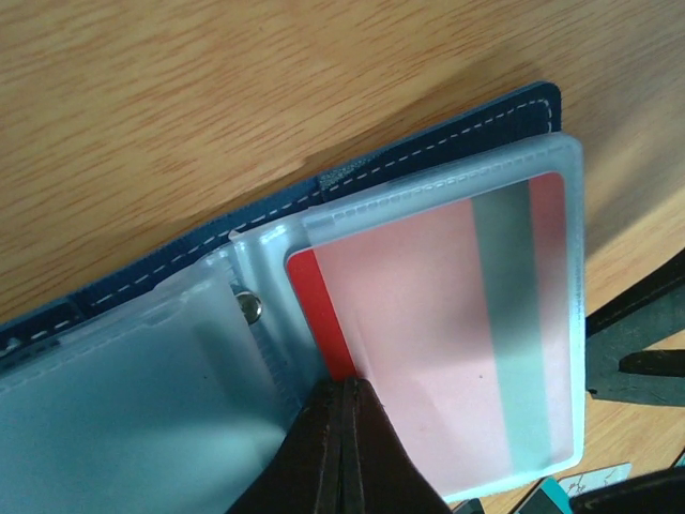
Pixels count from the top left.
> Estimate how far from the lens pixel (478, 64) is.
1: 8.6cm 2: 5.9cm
1
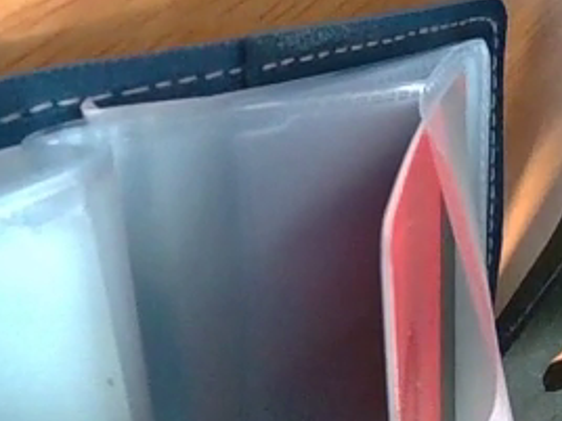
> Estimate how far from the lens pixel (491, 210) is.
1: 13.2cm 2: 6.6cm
1
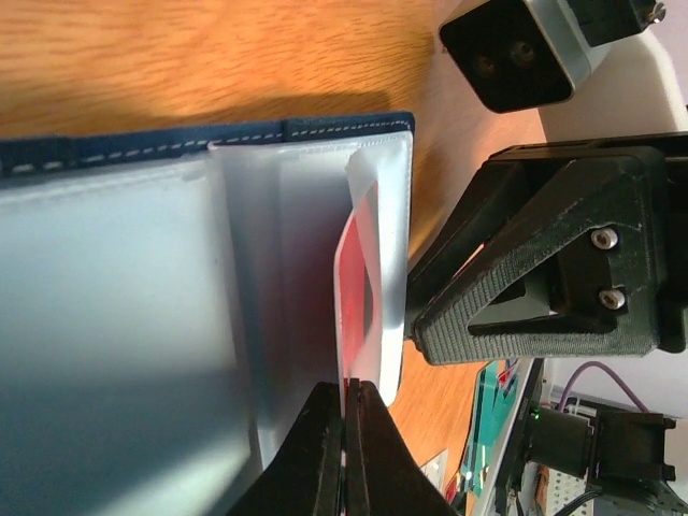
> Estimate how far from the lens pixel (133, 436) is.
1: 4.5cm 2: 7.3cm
2
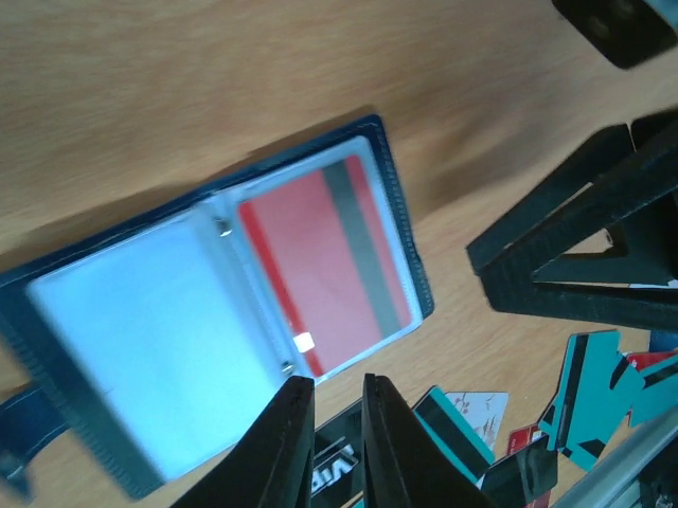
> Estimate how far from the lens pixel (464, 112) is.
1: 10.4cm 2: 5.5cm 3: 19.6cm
3
